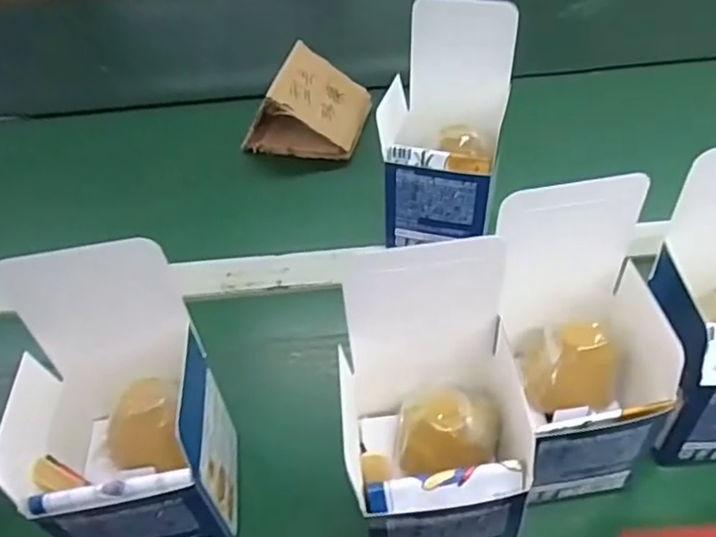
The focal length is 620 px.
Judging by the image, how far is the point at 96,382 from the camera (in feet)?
1.266

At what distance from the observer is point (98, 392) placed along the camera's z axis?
0.388m

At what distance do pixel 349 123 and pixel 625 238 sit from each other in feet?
1.182

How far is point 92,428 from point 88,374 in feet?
0.113

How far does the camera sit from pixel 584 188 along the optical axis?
31.2cm

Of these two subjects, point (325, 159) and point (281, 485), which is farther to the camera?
point (325, 159)

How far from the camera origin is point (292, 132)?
2.096 ft

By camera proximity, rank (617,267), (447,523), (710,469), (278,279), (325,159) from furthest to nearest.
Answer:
(325,159)
(278,279)
(710,469)
(617,267)
(447,523)

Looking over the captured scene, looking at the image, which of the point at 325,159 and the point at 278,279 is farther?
the point at 325,159

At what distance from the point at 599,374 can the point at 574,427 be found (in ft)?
0.187

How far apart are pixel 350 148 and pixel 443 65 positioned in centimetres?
15.9

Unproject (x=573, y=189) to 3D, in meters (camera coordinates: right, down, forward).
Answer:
(0.110, -0.040, 0.311)

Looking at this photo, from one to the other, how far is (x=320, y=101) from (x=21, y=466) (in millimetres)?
429

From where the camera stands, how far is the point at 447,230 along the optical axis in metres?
0.499

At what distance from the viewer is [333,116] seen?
0.626 metres

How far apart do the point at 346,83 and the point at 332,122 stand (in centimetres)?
5.9

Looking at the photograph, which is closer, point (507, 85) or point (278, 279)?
point (507, 85)

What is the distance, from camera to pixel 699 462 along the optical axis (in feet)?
1.262

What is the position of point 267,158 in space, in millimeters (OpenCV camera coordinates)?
(-97, -117, 664)

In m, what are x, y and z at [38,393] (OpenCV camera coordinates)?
(-0.168, 0.066, 0.332)

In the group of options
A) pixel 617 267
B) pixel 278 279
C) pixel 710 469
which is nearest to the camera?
pixel 617 267

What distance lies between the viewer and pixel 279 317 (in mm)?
529

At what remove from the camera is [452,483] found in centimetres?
29.9
